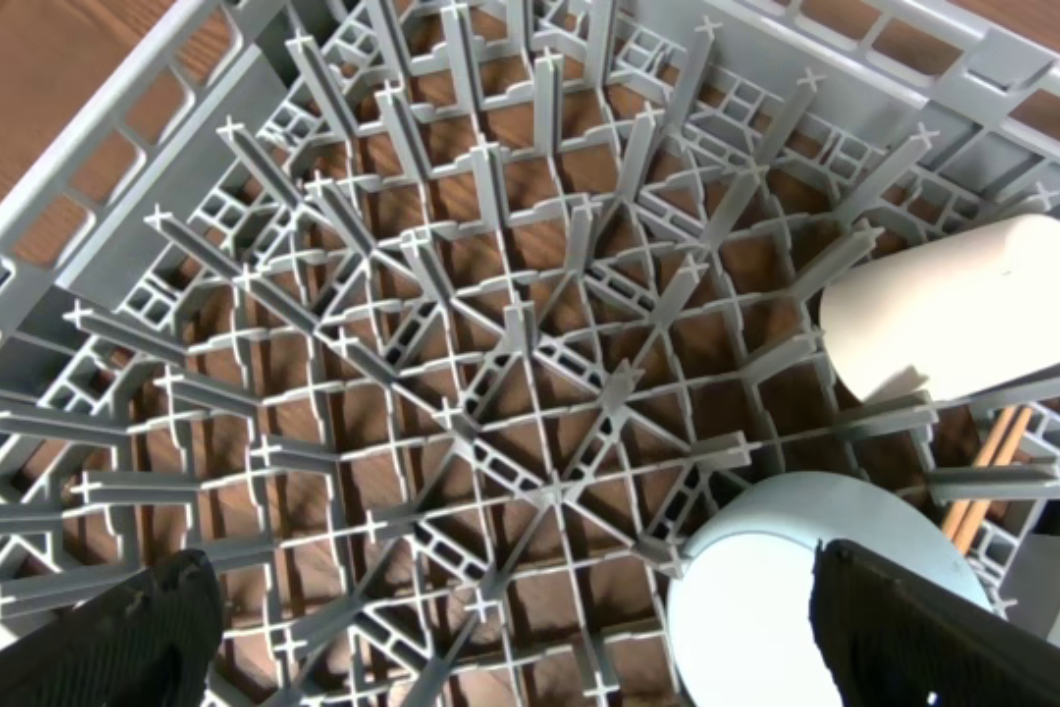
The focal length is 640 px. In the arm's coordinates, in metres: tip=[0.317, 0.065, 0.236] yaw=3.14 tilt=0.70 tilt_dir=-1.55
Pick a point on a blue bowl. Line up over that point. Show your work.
Blue bowl: pixel (797, 588)
Going straight down, the gripper lands at: (514, 532)
Offset right in the picture ≈ 0.042 m
Offset up in the picture ≈ 0.000 m
Picture right, in the arm's axes = (cos(yaw), sin(yaw)) = (cos(3.14), sin(3.14)) = (-1.000, 0.002)
Picture up, in the arm's axes = (-sin(yaw), cos(yaw)) = (-0.002, -1.000)
Move = offset right × picture right + offset up × picture up = 0.042 × (-1.000, 0.002) + 0.000 × (-0.002, -1.000) = (-0.042, 0.000) m
Target = tip + move = (0.317, 0.065) + (-0.042, 0.000) = (0.275, 0.065) m
Distance to move = √((-0.042)² + 0.000²) = 0.042 m
Lined up before the move (within 0.02 m)? 0.042 ≥ 0.02, so no
